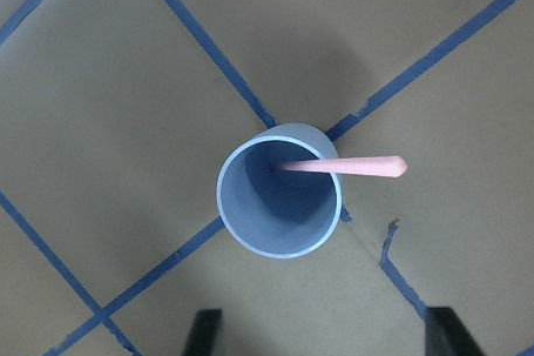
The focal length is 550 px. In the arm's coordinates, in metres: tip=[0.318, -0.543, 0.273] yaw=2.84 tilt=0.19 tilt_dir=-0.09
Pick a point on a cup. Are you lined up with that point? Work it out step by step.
Cup: at (281, 193)
Going straight down, the gripper lands at: (363, 159)
Offset right in the picture ≈ -0.063 m
Offset up in the picture ≈ -0.024 m
Picture right, in the arm's axes = (cos(yaw), sin(yaw)) = (cos(2.84), sin(2.84)) = (-0.955, 0.297)
Picture up, in the arm's axes = (-sin(yaw), cos(yaw)) = (-0.297, -0.955)
Move = offset right * picture right + offset up * picture up = -0.063 * (-0.955, 0.297) + (-0.024) * (-0.297, -0.955) = (0.067, 0.004) m
New position = tip + move = (0.318, -0.543) + (0.067, 0.004) = (0.385, -0.539) m
Length of the move = sqrt(0.067^2 + 0.004^2) = 0.067 m
Lined up (within 0.02 m)? 0.067 >= 0.02, so no
